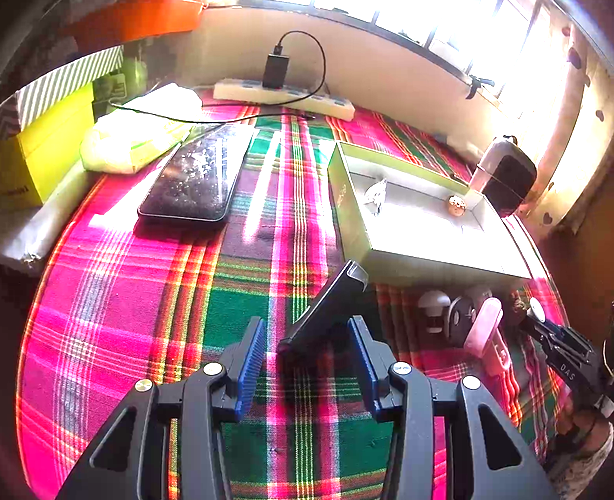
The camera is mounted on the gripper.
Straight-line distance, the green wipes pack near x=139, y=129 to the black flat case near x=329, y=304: 9.1 inches.
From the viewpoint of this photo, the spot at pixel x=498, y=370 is 5.3 inches away.
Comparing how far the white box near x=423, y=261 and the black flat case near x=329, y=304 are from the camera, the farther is the white box.
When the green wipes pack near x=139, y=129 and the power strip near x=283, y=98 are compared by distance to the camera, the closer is the green wipes pack.
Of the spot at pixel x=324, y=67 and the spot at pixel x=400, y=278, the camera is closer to the spot at pixel x=400, y=278.
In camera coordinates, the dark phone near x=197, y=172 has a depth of 7.4 inches.
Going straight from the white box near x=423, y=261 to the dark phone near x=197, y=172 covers 7.6 inches.
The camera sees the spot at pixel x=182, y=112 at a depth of 8.3 inches.
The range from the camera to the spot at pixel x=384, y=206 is 9.3 inches.
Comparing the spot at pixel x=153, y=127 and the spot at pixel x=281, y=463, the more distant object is the spot at pixel x=153, y=127.
